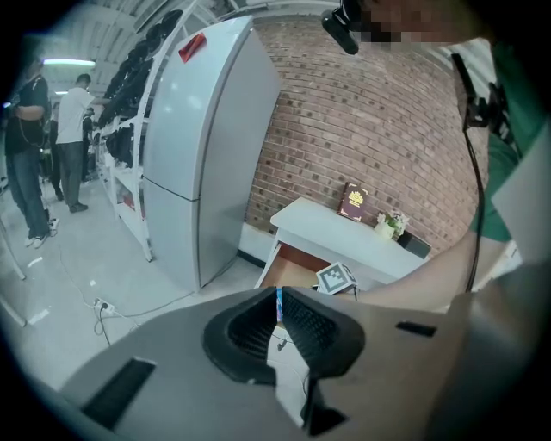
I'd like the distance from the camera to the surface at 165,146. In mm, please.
Roughly 422 millimeters from the viewpoint.

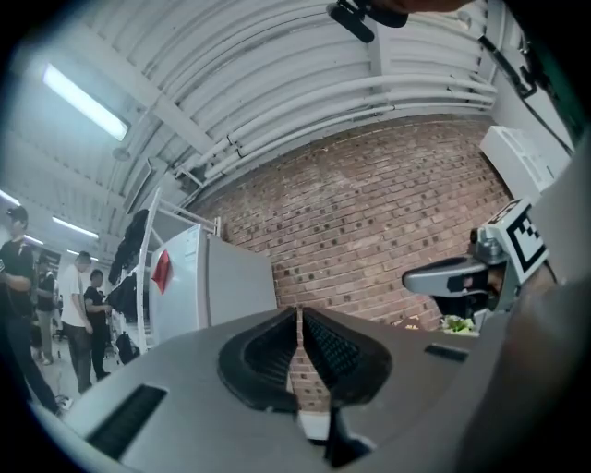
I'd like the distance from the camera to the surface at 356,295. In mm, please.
Roughly 742 millimeters from the viewpoint.

